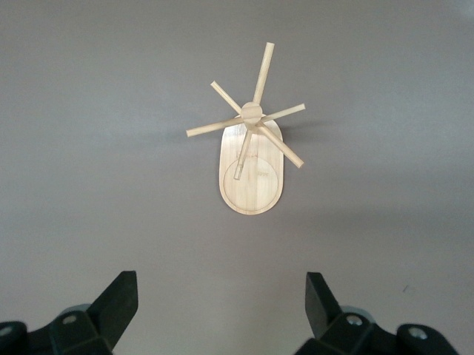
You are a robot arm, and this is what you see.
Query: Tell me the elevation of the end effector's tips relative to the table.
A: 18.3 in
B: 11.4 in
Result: A
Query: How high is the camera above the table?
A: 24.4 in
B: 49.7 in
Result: A
